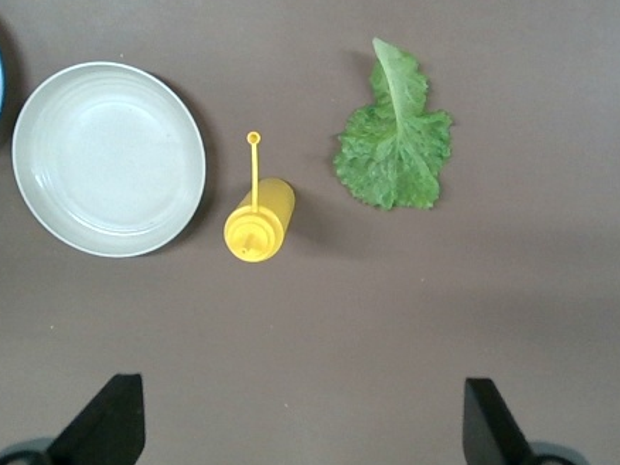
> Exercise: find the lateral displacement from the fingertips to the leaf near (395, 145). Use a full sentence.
The left/right displacement of the leaf near (395, 145) relative to the tool tip is 2.6in to the right.
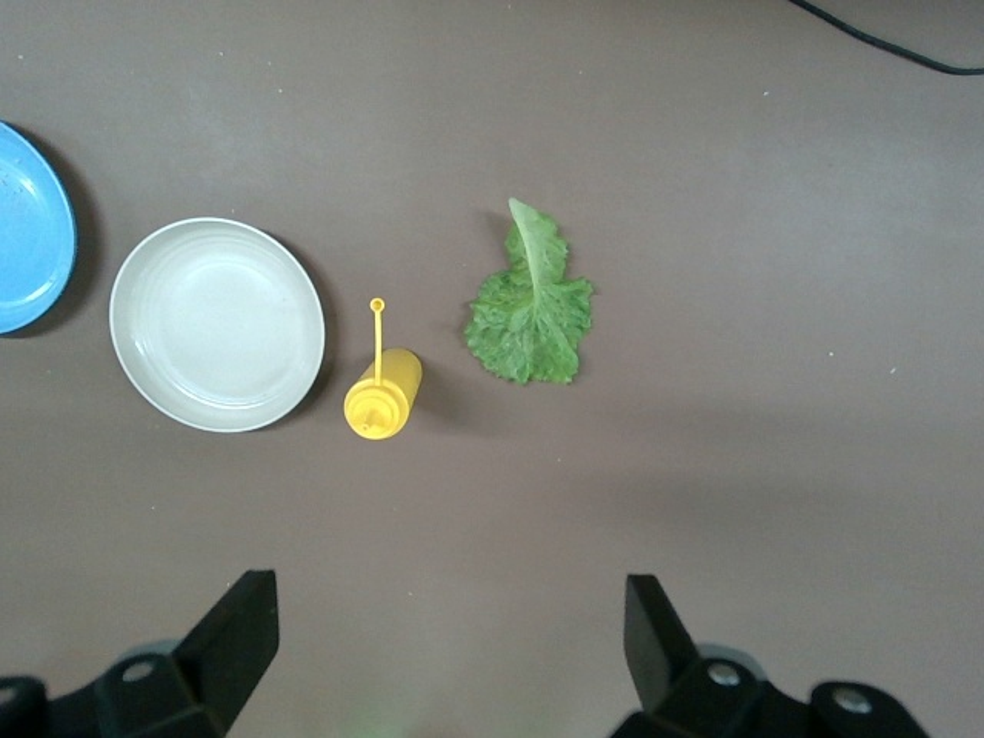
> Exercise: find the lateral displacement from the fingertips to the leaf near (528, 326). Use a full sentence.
The left/right displacement of the leaf near (528, 326) relative to the tool tip is 1.7in to the right.
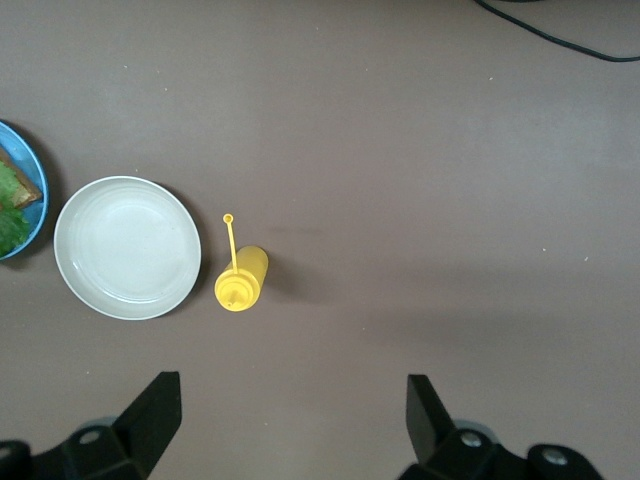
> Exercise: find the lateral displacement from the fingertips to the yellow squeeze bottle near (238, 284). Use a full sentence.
The left/right displacement of the yellow squeeze bottle near (238, 284) relative to the tool tip is 3.0in to the left.
